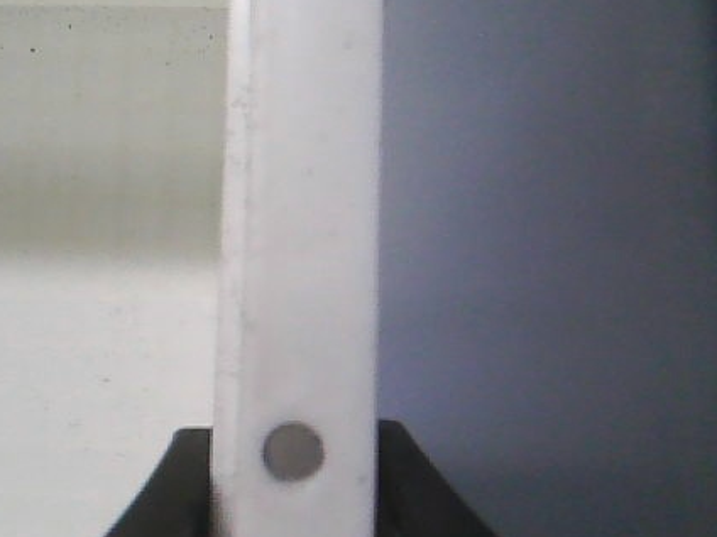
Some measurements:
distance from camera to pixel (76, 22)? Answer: About 30.5 cm.
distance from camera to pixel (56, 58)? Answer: About 30.6 cm.
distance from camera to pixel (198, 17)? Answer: About 30.3 cm.
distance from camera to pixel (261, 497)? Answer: About 8.6 cm.
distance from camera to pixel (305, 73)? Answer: About 9.1 cm.
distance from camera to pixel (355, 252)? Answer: About 8.8 cm.
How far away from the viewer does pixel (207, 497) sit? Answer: About 10.1 cm.
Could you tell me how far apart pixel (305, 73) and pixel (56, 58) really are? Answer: About 24.6 cm.
